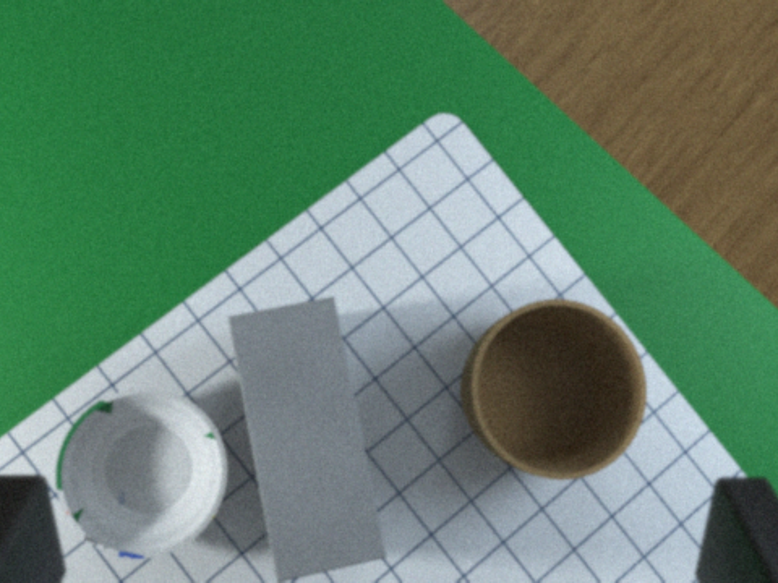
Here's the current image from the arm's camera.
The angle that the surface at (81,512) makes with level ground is 57 degrees.
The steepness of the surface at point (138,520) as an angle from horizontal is 52 degrees.
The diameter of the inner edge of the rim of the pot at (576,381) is 9.5 cm.
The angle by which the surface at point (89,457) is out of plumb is 36 degrees.
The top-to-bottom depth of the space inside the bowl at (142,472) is 2.7 cm.
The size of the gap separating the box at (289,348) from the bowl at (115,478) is 1.8 cm.
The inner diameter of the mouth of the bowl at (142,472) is 8.9 cm.
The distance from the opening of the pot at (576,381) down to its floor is 5.9 cm.
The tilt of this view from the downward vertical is 10 degrees.
